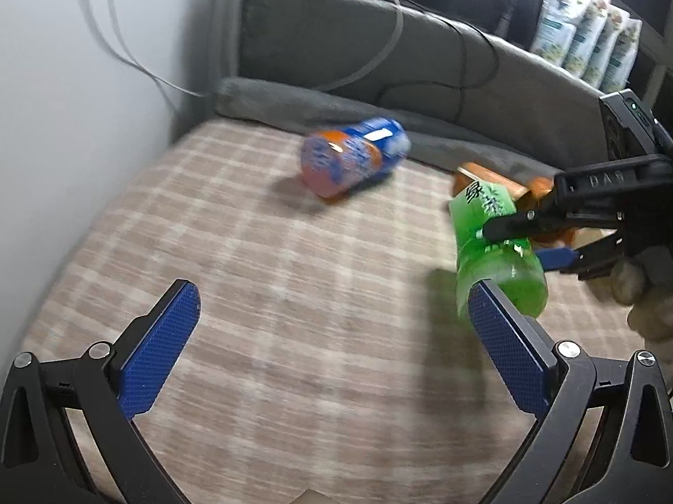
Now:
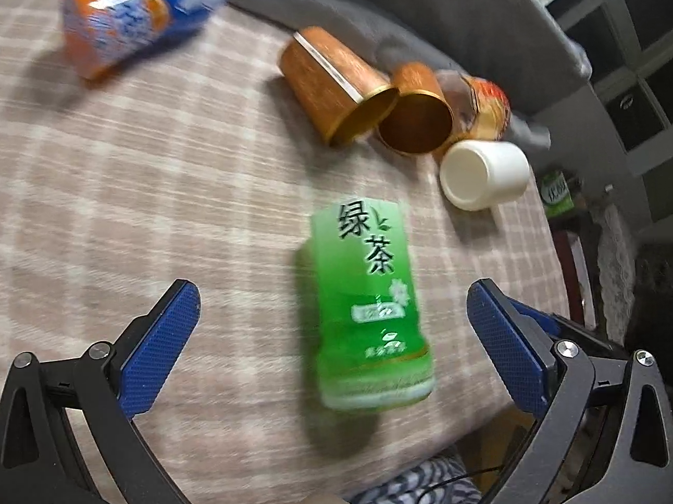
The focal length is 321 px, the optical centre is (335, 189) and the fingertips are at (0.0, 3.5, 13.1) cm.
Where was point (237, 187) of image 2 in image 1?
[443, 267]
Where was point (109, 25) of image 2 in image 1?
[350, 159]
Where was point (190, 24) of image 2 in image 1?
[387, 168]
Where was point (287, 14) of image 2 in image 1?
[445, 159]
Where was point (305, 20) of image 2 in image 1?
[460, 160]
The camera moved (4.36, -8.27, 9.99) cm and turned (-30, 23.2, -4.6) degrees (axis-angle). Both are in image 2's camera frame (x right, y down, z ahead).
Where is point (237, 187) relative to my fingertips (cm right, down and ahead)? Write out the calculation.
In image 1: (443, 267)
Lens distortion: too large to triangulate
Depth ~ 20.7 cm
Right of the camera ~ -6.5 cm
Down from the camera ~ -0.1 cm
From the fingertips = (right, down, depth) - fingertips = (-6.5, -0.1, 20.7) - (0.0, 3.5, 13.1) = (-6.5, -3.6, 7.6) cm
Between the fingers? no
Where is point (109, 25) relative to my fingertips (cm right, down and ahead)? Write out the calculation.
In image 1: (350, 159)
Lens distortion: too large to triangulate
Depth ~ 13.8 cm
Right of the camera ~ -13.5 cm
Down from the camera ~ -9.9 cm
From the fingertips = (right, down, depth) - fingertips = (-13.5, -9.9, 13.8) - (0.0, 3.5, 13.1) = (-13.5, -13.4, 0.7) cm
Between the fingers? no
